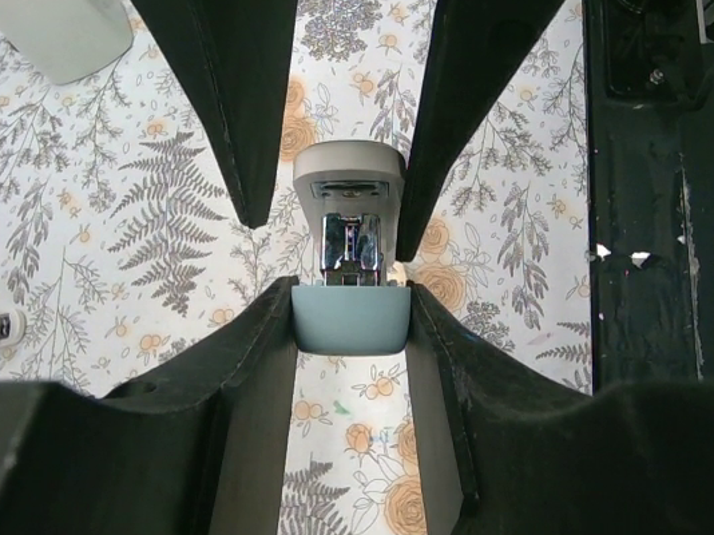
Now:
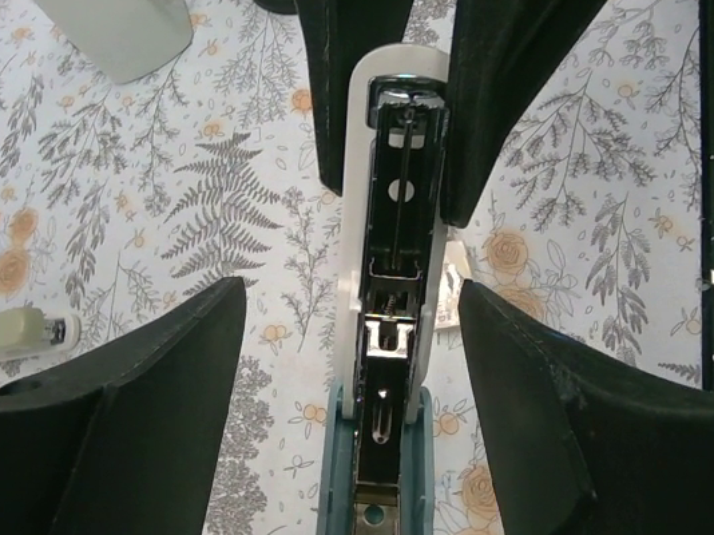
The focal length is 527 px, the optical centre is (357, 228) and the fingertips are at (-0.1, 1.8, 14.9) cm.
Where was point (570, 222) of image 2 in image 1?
[483, 207]
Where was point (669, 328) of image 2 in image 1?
[565, 293]
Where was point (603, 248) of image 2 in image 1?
[511, 228]
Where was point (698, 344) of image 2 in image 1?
[588, 305]
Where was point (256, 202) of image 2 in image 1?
[201, 196]
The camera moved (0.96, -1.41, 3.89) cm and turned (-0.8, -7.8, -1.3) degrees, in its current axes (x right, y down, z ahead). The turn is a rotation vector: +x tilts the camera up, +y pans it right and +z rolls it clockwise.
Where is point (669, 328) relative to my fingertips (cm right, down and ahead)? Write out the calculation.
Match in image 1: (565, 293)
Lens distortion: small
With the camera's turn undone = (565, 293) rotated by (0.8, 7.8, 1.3) degrees = (651, 295)
Shift in y = 295 - 328 = -33 px
Pixels from centre = 295 - 228 = 67 px
Depth = (focal length × move down - pixels from centre × move ahead) / shift = (527 × (-1.41) - 67 × 3.89) / (-33) = (-743.07 - 260.63) / (-33) = -1003.7 / (-33) = 30.4 cm
Right of the camera ≈ 18.3 cm
Down from the camera ≈ 5.8 cm
Offset = (right, down, depth) - fingertips = (18.3, 5.8, 30.4) - (-0.1, 1.8, 14.9) = (18.4, 4.0, 15.5) cm
If I closed now, would that point be between the fingertips? no
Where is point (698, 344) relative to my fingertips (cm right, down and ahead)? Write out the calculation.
Match in image 1: (588, 305)
Lens distortion: small
With the camera's turn undone = (588, 305) rotated by (0.8, 7.8, 1.3) degrees = (677, 309)
Shift in y = 309 - 344 = -35 px
Pixels from centre = 309 - 228 = 81 px
Depth = (focal length × move down - pixels from centre × move ahead) / shift = (527 × (-1.41) - 81 × 3.89) / (-35) = (-743.07 - 315.09) / (-35) = -1058.16 / (-35) = 30.2 cm
Right of the camera ≈ 19.8 cm
Down from the camera ≈ 6.8 cm
Offset = (right, down, depth) - fingertips = (19.8, 6.8, 30.2) - (-0.1, 1.8, 14.9) = (19.9, 5.0, 15.3) cm
If I closed now, would that point be between the fingertips? no
